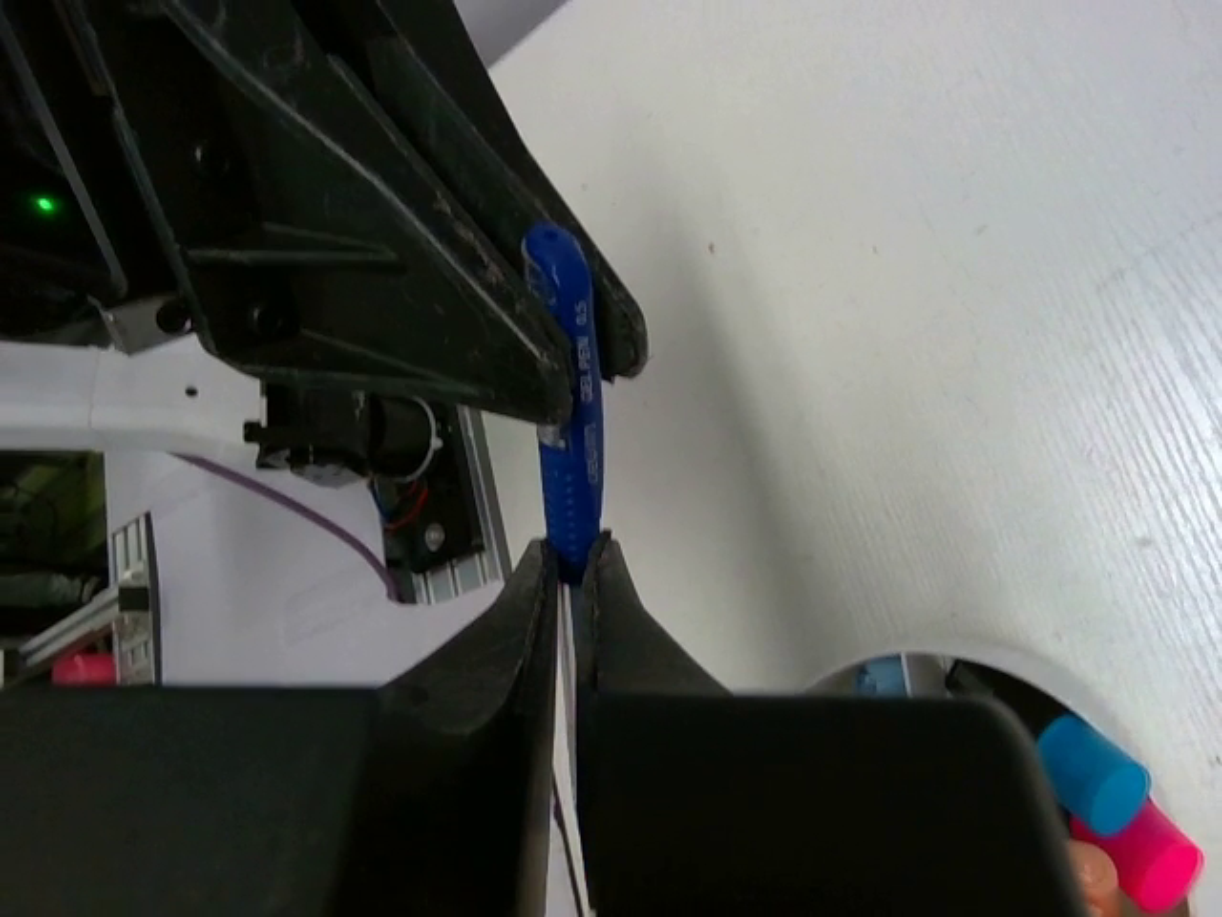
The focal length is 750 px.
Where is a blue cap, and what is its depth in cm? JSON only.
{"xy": [1100, 784], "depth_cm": 22.8}
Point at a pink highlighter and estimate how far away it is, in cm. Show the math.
Pixel: (1156, 860)
Edges: (1117, 869), (1167, 819)
Apparent span = √((1167 − 1117)² + (869 − 819)²) = 71 px
True span ≈ 2.1 cm
Depth = focal length × true span / apparent span = 750 × 2.1 / 71 = 22.2 cm
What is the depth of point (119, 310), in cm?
14.4
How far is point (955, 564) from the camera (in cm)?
36.5
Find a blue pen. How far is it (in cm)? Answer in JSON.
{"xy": [558, 272], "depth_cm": 11.4}
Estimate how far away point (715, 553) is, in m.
0.44
